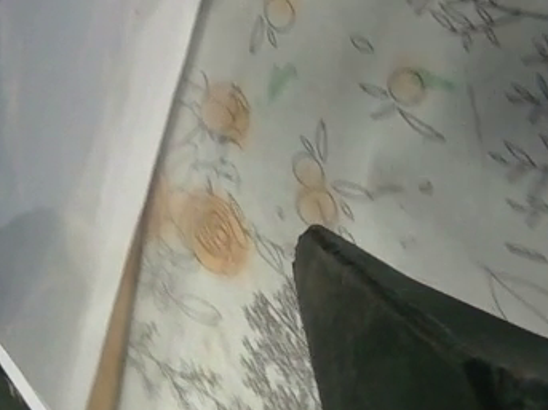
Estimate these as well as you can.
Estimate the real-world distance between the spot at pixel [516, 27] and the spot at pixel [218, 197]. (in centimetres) Roughly 9.8 cm.
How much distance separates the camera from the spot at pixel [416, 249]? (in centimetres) Roughly 17.1 cm from the viewpoint.
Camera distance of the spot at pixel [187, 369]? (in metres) The spot at pixel [187, 369] sits about 0.245 m away.
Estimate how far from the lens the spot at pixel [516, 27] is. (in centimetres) The spot at pixel [516, 27] sits about 14.2 cm away.
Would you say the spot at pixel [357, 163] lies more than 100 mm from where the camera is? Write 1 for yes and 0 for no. 1
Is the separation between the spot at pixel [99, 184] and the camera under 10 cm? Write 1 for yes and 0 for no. 0
